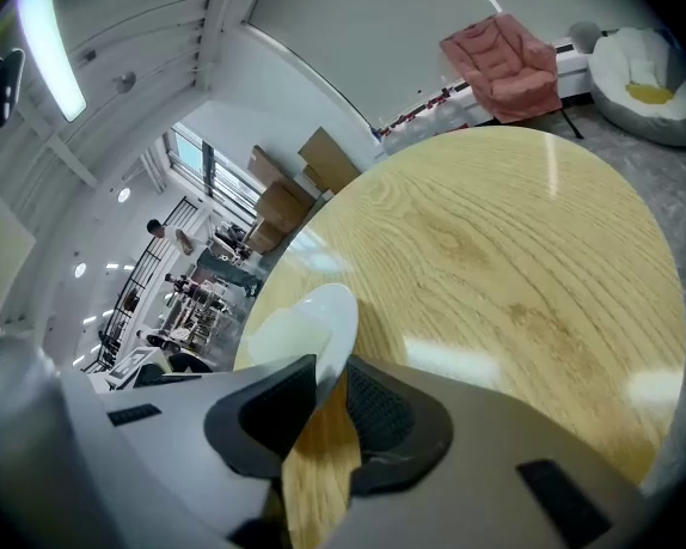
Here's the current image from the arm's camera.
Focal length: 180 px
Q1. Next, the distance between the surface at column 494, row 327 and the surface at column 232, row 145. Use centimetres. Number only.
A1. 371

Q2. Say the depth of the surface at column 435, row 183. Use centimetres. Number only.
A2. 19

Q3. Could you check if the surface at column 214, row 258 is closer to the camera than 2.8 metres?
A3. Yes

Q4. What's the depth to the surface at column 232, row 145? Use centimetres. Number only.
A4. 235

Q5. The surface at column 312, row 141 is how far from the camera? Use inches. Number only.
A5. 76

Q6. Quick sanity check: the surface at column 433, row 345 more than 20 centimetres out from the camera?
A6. No

